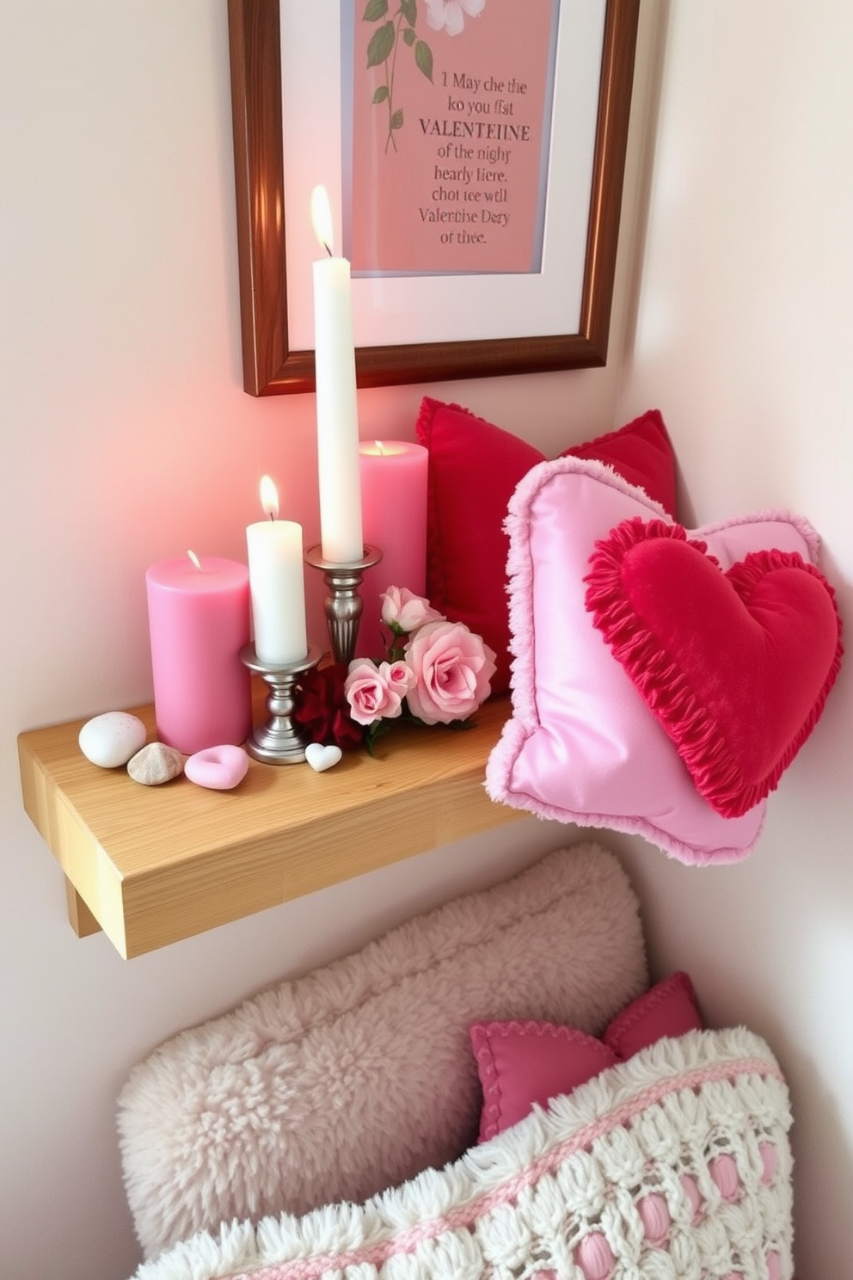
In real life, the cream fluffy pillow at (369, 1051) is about 462 mm long.
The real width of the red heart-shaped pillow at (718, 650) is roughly 184 mm.
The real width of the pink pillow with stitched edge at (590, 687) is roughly 240 mm.
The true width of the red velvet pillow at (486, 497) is 219 mm.
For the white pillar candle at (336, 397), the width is 23 mm.
